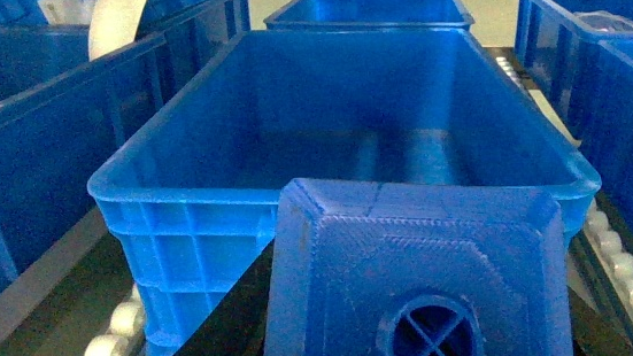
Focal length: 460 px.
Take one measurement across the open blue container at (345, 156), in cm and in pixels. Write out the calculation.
True size ~ 33.6 cm
Endpoints: (108, 227), (532, 102)
Size in the image = sqrt((532 - 108)**2 + (227 - 102)**2) = 442 px
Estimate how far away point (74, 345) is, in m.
0.403
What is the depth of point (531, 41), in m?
0.938
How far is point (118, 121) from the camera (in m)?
0.573
